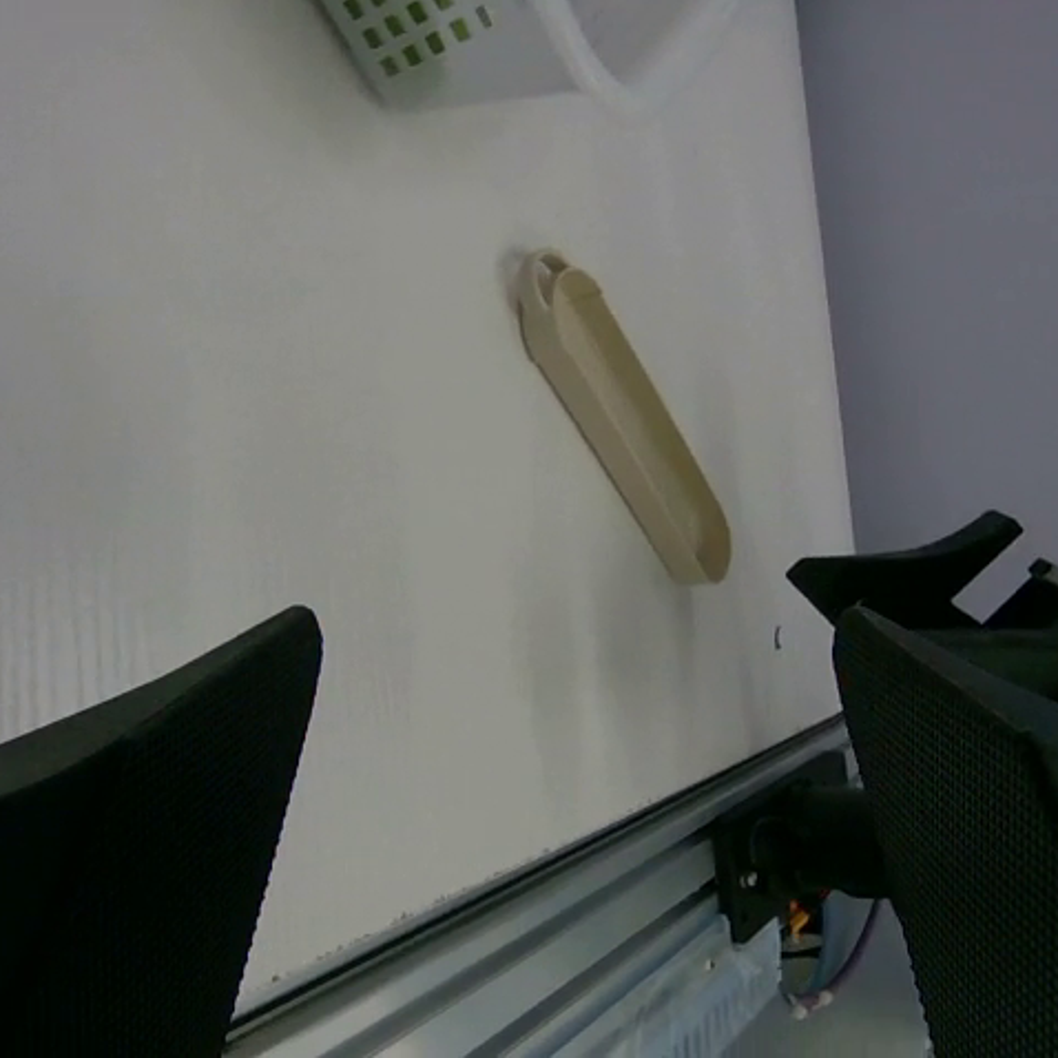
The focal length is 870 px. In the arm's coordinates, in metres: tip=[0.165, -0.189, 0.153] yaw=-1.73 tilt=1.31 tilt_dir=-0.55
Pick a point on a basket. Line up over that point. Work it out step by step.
Basket: pixel (426, 49)
Going straight down, the gripper lands at: (138, 672)
Offset right in the picture ≈ 0.048 m
Offset up in the picture ≈ 0.207 m
Picture right, in the arm's axes = (cos(yaw), sin(yaw)) = (cos(-1.73), sin(-1.73)) = (-0.159, -0.987)
Picture up, in the arm's axes = (-sin(yaw), cos(yaw)) = (0.987, -0.159)
Move = offset right × picture right + offset up × picture up = 0.048 × (-0.159, -0.987) + 0.207 × (0.987, -0.159) = (0.197, -0.080) m
Target = tip + move = (0.165, -0.189) + (0.197, -0.080) = (0.362, -0.269) m
Distance to move = √(0.197² + (-0.080)²) = 0.213 m
Lined up already (within 0.02 m)? 0.213 ≥ 0.02, so no
